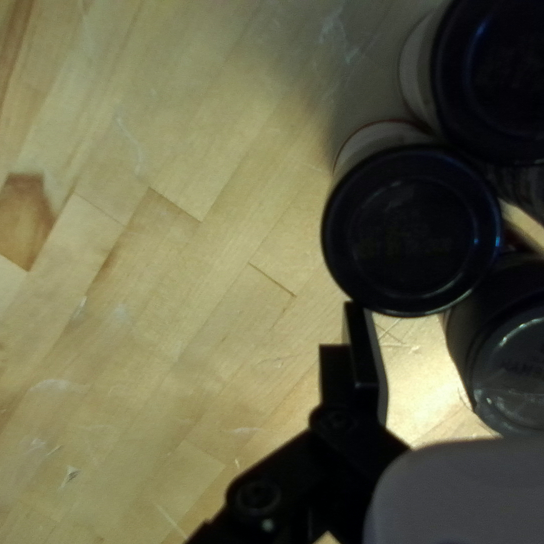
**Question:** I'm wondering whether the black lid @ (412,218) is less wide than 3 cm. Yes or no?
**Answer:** No

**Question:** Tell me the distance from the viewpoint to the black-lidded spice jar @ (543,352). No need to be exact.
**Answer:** From the viewpoint of this photo, the black-lidded spice jar @ (543,352) is 13 cm away.

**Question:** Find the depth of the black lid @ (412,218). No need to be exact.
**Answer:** From where the picture was taken, the black lid @ (412,218) is about 13 cm away.

